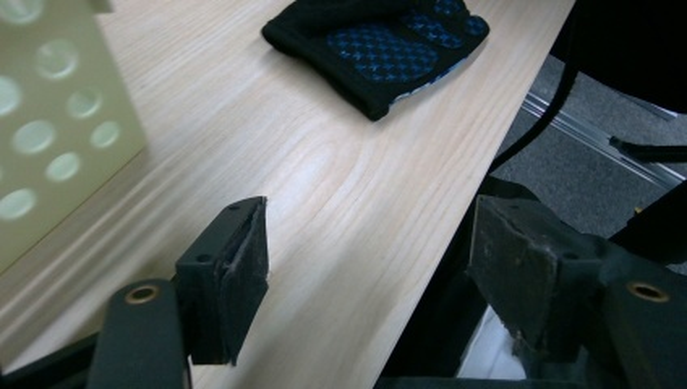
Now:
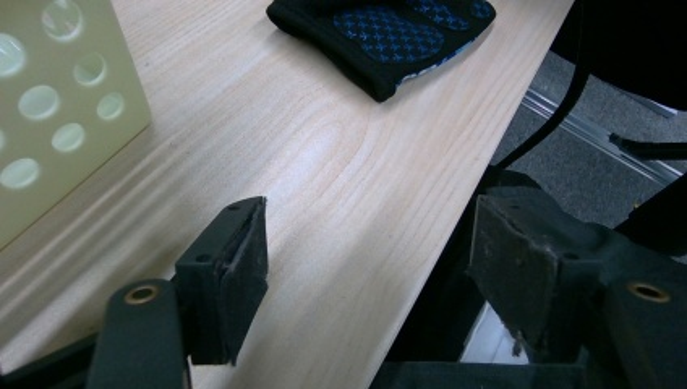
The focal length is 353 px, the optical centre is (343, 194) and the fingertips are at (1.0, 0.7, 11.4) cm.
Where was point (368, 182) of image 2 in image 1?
[361, 203]
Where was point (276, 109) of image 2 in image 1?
[270, 130]
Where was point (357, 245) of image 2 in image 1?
[350, 266]
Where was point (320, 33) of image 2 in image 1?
[313, 54]
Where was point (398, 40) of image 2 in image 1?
[391, 59]
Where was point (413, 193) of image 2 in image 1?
[407, 213]
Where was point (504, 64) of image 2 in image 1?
[498, 79]
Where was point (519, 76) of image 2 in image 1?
[513, 92]
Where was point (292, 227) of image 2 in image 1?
[285, 250]
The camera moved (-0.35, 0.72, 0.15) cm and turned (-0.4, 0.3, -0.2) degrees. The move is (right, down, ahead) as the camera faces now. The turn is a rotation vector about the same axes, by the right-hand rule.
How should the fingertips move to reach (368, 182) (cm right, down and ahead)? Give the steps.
In image 1: (361, 203)
Lens distortion: small
With the camera's turn undone = (361, 203) rotated by (0.4, -0.3, 0.2) degrees = (359, 201)
Disparity in y = 201 − 182 = 19 px
Pixels from centre = 201 − 194 = 7 px
Depth = (focal length × move down − pixels from centre × move ahead) ÷ disparity = (353 × 0.72 − 7 × 0.15) ÷ 19 = (254.16 − 1.05) ÷ 19 = 253.11 ÷ 19 = 13.3 cm
Right of the camera = (x − centre x) × depth ÷ focal length = (368 − 343) × 13.3 ÷ 353 = 0.9 cm
Down from the camera = (y − centre y) × depth ÷ focal length = (182 − 194) × 13.3 ÷ 353 = -0.5 cm
Offset = (right, down, depth) − fingertips = (0.9, -0.5, 13.3) − (1.0, 0.7, 11.4) = (-0.1, -1.2, 1.9) cm
Would the fingertips close on that exact spot? no
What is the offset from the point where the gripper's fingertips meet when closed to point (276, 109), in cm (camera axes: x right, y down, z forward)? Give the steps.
In image 1: (270, 130)
Lens distortion: small
With the camera's turn undone = (270, 130) rotated by (0.4, -0.3, 0.2) degrees = (268, 127)
Disparity in y = 127 − 109 = 18 px
Pixels from centre = 127 − 194 = -67 px
Depth = (focal length × move down − pixels from centre × move ahead) ÷ disparity = (353 × 0.72 − (-67) × 0.15) ÷ 18 = (254.16 − (-10.05)) ÷ 18 = 264.21 ÷ 18 = 14.7 cm
Right of the camera = (x − centre x) × depth ÷ focal length = (276 − 343) × 14.7 ÷ 353 = -2.8 cm
Down from the camera = (y − centre y) × depth ÷ focal length = (109 − 194) × 14.7 ÷ 353 = -3.5 cm
Offset = (right, down, depth) − fingertips = (-2.8, -3.5, 14.7) − (1.0, 0.7, 11.4) = (-3.8, -4.2, 3.3) cm
Would the fingertips close on that exact spot? no
